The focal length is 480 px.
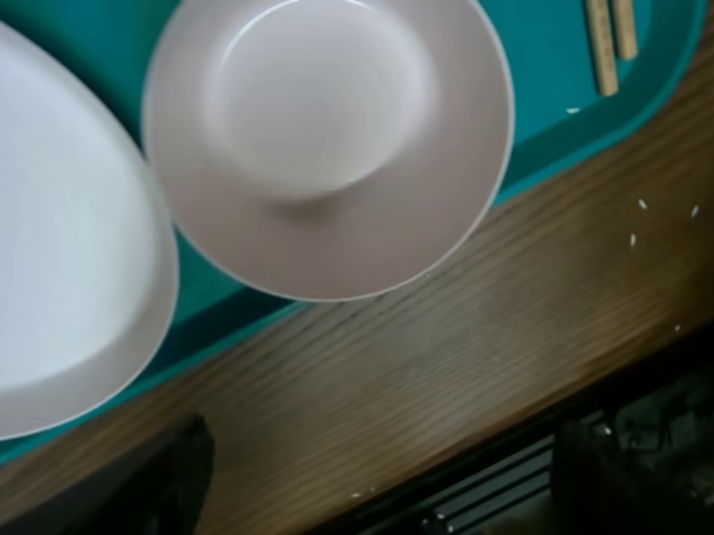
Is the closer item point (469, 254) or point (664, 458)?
point (469, 254)

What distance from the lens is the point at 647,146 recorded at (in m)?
0.23

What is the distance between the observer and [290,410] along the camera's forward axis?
277 mm

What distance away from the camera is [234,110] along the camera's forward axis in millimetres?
188

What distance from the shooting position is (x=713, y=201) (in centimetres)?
25.5

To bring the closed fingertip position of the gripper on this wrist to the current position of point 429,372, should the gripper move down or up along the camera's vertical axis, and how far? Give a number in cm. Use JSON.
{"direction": "down", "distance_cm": 2.7}

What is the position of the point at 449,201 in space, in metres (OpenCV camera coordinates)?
(0.037, -0.026, 0.189)

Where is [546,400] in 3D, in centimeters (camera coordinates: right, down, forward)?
(12.5, 8.8, 31.1)

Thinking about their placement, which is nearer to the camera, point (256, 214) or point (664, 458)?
point (256, 214)

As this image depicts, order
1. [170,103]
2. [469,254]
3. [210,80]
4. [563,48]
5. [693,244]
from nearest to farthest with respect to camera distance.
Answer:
[170,103]
[210,80]
[563,48]
[469,254]
[693,244]

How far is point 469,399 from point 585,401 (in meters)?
0.08

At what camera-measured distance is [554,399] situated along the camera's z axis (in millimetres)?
311

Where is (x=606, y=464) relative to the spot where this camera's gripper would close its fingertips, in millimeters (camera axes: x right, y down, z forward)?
(37, -1, -18)

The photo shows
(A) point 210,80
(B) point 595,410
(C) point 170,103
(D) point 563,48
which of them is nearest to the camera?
(C) point 170,103

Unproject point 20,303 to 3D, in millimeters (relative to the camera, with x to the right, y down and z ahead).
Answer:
(-144, 16, 213)

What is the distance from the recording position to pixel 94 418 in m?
0.26

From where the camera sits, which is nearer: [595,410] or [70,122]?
[70,122]

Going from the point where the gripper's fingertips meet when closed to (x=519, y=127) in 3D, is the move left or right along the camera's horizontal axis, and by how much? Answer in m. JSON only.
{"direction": "right", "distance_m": 0.070}

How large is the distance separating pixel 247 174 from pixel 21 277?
0.10m

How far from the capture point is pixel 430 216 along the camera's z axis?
193 mm

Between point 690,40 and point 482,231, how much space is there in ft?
0.39

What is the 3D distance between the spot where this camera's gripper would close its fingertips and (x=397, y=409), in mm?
204

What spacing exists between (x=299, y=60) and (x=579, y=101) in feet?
0.41

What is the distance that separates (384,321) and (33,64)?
181 mm

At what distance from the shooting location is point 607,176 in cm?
23.7

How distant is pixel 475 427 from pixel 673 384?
0.411ft

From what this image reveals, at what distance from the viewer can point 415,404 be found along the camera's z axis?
292 mm
